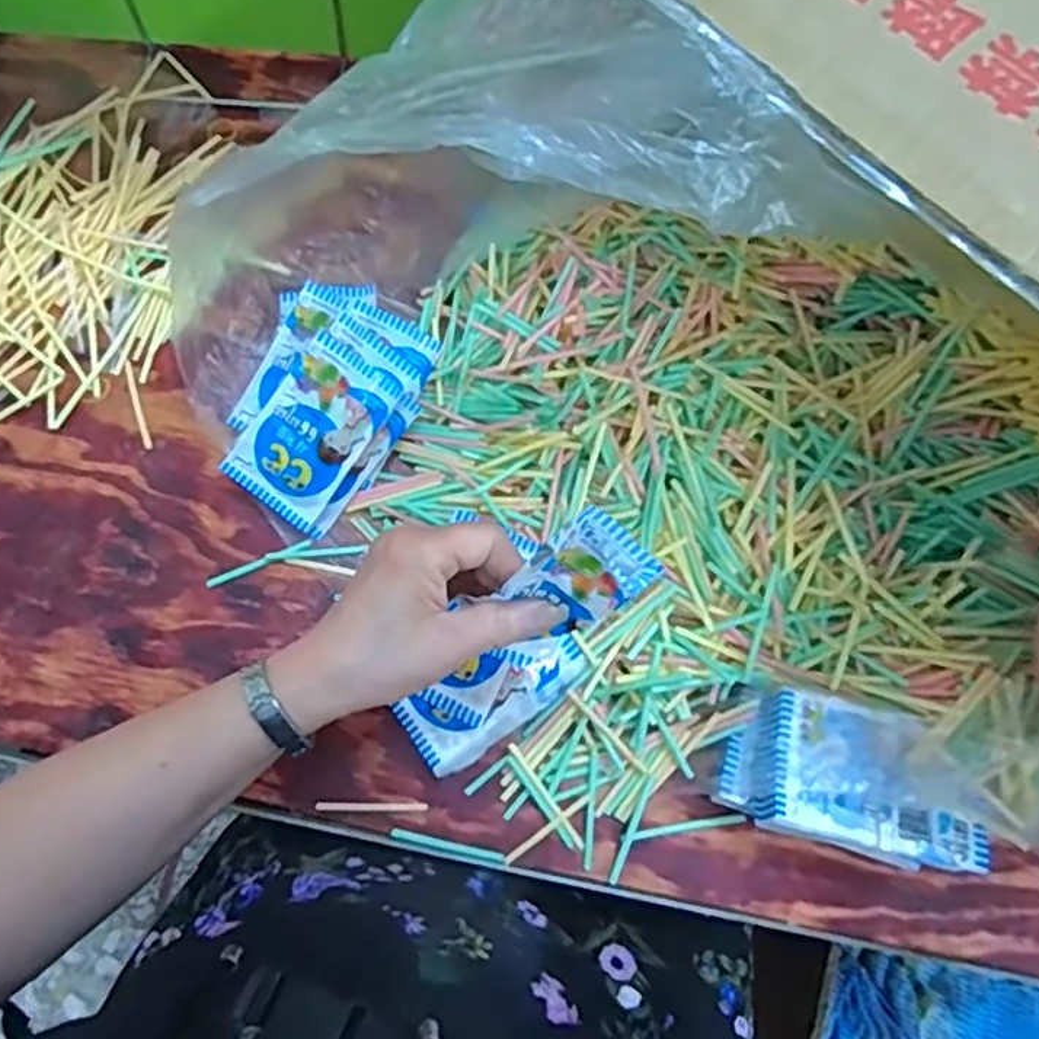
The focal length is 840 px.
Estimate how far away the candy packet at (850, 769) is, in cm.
43.1
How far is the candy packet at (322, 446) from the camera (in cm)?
50.9
